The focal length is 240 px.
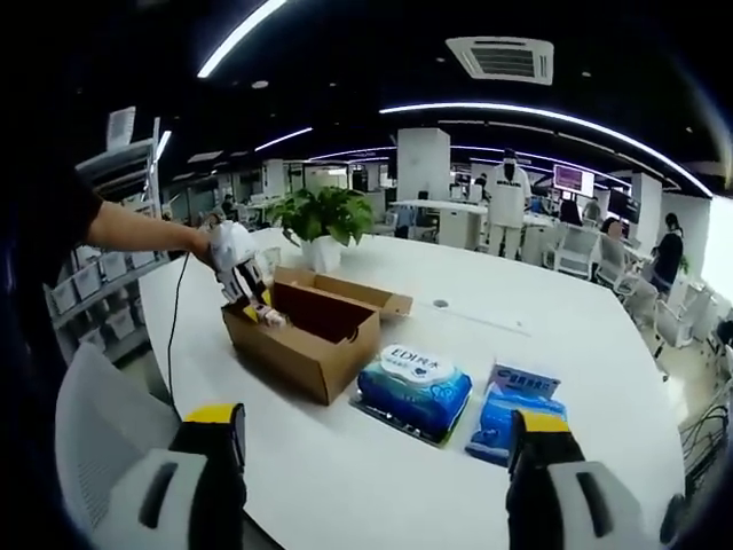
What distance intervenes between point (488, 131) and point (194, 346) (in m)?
6.447

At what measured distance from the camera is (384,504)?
0.196m

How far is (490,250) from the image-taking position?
2.678m

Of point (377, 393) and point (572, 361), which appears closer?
point (377, 393)

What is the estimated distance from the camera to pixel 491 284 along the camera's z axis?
72.5cm

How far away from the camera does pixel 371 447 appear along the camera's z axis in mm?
271

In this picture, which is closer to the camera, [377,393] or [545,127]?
[377,393]

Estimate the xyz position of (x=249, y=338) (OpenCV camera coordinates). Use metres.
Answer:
(-0.237, 0.077, 0.396)

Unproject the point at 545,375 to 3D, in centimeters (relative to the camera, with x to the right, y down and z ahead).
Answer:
(25.2, 11.8, 28.6)

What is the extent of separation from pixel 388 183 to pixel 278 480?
6.313 meters

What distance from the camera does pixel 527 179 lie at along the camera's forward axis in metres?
2.124

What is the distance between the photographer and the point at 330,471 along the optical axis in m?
0.236

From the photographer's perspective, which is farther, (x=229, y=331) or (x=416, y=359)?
(x=229, y=331)

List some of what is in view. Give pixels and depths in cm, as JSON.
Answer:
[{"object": "box", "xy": [304, 332], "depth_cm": 50.2}, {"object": "blue wipes pack", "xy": [415, 383], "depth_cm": 29.0}]

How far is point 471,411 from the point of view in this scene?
1.029ft

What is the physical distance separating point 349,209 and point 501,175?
93.74 inches

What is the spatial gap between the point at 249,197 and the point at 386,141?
12.802 feet

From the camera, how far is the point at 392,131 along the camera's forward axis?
5.015 m
